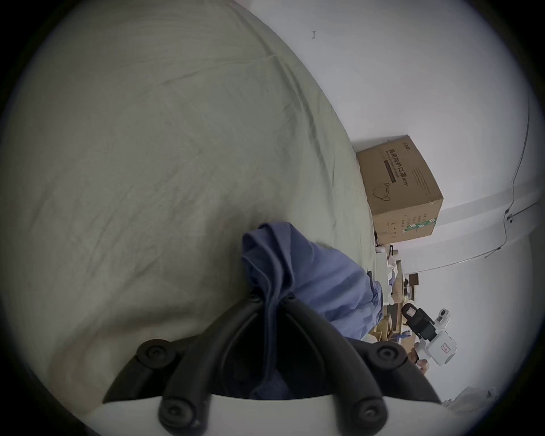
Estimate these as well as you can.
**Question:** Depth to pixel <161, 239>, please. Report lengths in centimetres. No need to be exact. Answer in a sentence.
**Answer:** The camera is separated from pixel <161, 239> by 6 centimetres.

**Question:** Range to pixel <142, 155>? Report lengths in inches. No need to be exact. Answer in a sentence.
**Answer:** In this image, the depth of pixel <142, 155> is roughly 2 inches.

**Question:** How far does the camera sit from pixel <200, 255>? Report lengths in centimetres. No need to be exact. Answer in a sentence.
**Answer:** Pixel <200, 255> has a depth from the camera of 8 centimetres.

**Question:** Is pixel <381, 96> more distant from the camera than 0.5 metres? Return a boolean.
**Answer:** true

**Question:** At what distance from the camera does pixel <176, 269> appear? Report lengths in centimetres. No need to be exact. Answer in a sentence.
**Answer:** From the lens, pixel <176, 269> is about 6 centimetres away.

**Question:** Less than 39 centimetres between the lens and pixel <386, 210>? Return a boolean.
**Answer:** false

